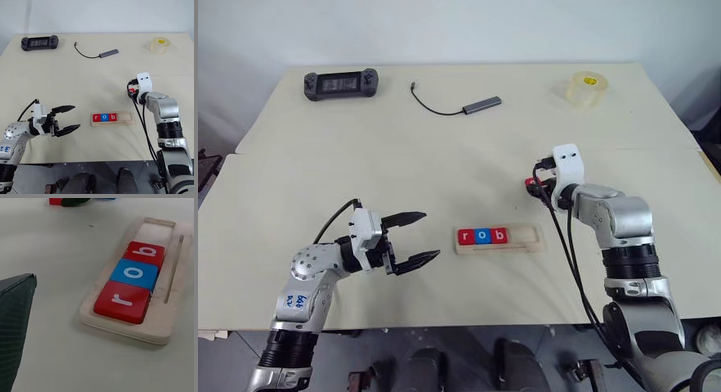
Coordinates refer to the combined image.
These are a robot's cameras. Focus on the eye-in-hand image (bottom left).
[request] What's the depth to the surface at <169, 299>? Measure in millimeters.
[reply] About 214 millimeters
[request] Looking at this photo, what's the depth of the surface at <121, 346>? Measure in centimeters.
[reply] About 18.7 centimeters
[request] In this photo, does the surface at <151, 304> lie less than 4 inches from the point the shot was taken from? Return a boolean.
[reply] False
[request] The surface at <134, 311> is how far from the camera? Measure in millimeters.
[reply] About 195 millimeters
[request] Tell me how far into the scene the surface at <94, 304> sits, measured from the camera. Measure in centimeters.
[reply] About 20.1 centimeters
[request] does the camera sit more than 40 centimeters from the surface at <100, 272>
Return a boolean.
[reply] False
